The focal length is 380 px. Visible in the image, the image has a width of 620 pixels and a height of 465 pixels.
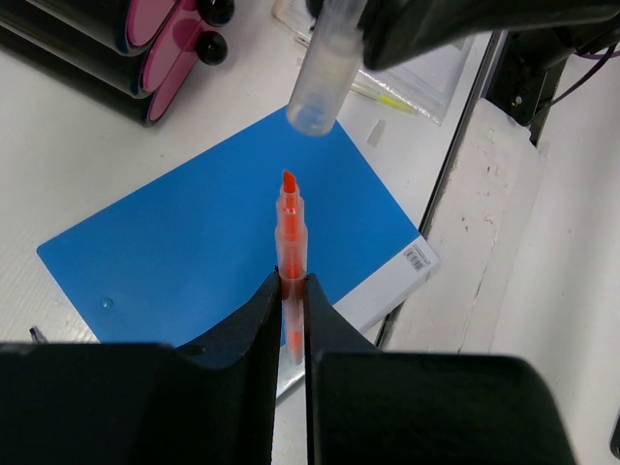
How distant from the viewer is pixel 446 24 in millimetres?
63

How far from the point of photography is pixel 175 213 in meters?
0.358

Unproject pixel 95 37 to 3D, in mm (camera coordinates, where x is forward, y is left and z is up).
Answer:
(218, 124, 115)

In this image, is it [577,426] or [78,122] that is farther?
[577,426]

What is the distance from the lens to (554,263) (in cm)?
51.6

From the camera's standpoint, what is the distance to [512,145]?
492 millimetres

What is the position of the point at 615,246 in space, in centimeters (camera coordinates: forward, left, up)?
(54.9, -45.0, -1.7)

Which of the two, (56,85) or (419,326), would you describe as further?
(419,326)

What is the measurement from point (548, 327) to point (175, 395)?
1.906ft

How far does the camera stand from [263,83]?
403 mm

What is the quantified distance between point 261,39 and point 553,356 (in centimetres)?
53.5

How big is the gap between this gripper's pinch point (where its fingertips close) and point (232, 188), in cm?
24.6

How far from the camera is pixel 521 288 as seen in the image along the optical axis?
0.494 m

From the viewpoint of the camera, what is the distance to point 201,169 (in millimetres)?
372

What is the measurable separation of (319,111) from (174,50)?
0.279 m

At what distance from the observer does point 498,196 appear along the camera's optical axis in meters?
0.475

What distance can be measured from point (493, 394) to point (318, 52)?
57mm

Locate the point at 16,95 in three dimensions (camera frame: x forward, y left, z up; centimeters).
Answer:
(33.3, 25.9, 12.4)

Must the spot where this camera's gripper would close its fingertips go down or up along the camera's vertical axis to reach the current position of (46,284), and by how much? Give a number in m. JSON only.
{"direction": "down", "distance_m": 0.025}

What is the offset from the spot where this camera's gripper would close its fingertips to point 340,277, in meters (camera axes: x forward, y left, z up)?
(0.239, -0.038, -0.026)

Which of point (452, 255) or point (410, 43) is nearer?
point (410, 43)

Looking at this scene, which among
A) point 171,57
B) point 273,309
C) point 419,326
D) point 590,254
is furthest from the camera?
point 590,254

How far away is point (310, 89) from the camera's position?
0.072m

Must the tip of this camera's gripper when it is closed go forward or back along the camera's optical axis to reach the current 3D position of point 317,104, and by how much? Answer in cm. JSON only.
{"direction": "back", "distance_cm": 7.5}

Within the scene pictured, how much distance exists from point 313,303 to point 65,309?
0.307 m

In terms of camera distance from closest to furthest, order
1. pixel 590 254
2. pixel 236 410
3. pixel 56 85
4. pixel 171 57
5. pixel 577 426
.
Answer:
1. pixel 236 410
2. pixel 171 57
3. pixel 56 85
4. pixel 577 426
5. pixel 590 254

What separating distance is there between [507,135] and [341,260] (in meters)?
0.291
